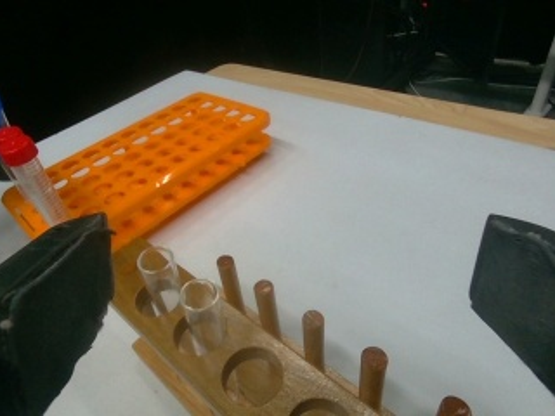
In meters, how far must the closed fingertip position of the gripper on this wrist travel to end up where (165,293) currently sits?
0.071

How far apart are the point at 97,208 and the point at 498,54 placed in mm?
2184

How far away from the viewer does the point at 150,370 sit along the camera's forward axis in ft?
0.766

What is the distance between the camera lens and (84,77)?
1.057m

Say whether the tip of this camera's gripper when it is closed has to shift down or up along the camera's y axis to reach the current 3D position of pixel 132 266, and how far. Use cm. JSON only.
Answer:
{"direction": "down", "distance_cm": 2.1}

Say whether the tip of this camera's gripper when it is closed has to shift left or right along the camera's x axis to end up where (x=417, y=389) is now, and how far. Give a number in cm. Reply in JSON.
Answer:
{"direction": "right", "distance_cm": 7.5}

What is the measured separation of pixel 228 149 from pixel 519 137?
1.019 ft

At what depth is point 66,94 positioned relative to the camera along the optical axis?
3.358 feet

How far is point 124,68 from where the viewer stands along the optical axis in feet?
3.843

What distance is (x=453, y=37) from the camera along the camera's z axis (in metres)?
1.814

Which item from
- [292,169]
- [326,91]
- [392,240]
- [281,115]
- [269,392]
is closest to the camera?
[269,392]

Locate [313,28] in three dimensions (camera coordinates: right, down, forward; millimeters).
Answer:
(138, -712, 1501)

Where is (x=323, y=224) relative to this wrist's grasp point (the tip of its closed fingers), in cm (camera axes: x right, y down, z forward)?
(3.7, 0.5, 20.6)

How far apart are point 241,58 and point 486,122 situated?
141.3cm

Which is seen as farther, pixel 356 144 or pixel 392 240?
pixel 356 144

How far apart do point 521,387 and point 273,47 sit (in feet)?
5.301

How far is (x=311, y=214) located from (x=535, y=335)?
0.846ft

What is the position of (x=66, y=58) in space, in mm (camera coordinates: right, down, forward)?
(-586, -417, 1002)

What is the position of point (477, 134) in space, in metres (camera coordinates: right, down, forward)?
(0.203, -0.075, 0.395)

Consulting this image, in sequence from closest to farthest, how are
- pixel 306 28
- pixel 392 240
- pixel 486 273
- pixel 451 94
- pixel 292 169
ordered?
1. pixel 486 273
2. pixel 392 240
3. pixel 292 169
4. pixel 306 28
5. pixel 451 94

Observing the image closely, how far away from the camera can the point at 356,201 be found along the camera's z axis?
33.6 centimetres

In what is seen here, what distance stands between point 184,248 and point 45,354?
0.837ft

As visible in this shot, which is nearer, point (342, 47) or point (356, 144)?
point (356, 144)

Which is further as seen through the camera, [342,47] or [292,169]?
[342,47]

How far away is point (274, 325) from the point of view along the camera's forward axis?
193 mm

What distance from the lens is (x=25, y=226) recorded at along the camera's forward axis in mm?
287

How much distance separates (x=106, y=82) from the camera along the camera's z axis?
44.27 inches
